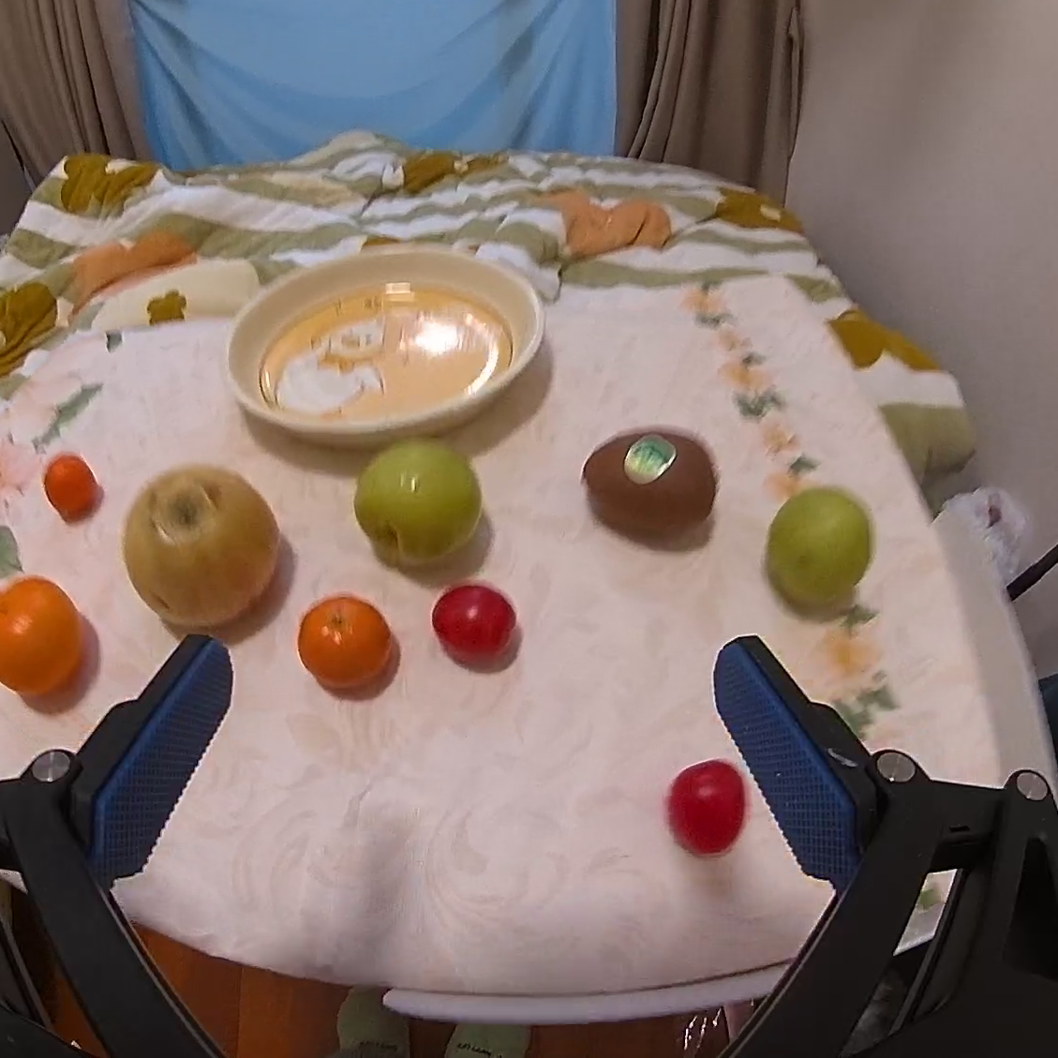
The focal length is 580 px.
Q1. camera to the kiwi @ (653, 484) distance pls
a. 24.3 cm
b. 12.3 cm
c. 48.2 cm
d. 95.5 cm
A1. a

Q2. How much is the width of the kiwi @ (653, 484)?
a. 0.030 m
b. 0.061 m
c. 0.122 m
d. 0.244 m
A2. b

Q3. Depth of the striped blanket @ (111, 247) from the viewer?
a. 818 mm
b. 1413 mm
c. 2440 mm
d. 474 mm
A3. a

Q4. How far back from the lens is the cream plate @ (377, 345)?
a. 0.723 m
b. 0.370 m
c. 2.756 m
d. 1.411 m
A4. b

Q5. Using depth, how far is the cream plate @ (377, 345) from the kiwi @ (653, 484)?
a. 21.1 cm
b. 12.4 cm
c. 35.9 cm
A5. a

